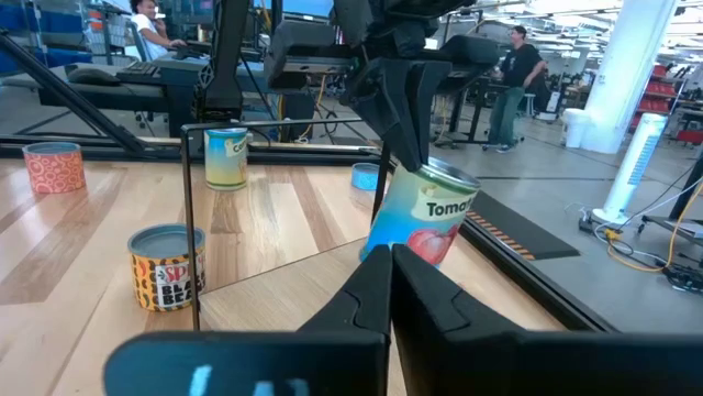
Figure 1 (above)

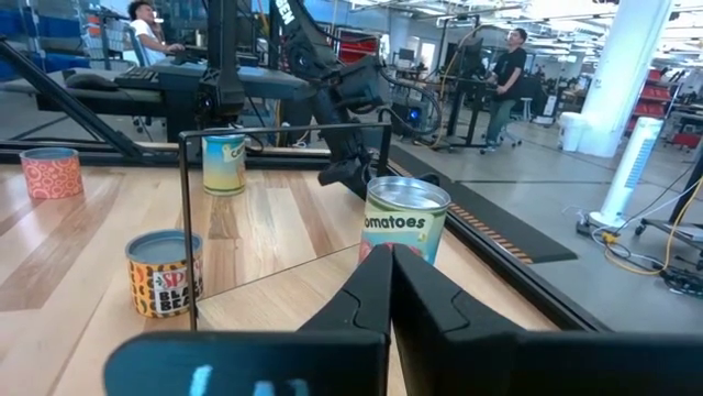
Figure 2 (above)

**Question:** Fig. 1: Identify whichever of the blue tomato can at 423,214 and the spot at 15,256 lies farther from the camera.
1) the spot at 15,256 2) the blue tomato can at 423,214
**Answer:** 1

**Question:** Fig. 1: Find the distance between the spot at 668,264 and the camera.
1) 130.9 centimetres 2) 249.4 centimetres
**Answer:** 2

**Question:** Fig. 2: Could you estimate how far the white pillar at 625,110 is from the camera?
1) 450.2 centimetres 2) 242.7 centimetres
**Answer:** 1

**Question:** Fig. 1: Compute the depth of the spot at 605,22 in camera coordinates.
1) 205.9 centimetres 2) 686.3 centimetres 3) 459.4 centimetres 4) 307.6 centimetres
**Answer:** 3

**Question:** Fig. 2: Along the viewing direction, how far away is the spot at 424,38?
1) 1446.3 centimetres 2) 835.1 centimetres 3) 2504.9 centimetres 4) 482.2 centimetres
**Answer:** 4

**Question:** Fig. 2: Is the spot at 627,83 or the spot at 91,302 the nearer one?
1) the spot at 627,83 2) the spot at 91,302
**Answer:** 2

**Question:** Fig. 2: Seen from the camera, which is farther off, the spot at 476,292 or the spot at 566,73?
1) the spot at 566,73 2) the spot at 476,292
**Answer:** 1

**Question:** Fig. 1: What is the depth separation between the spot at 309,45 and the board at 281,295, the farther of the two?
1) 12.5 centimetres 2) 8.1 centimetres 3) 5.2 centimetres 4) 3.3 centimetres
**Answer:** 3

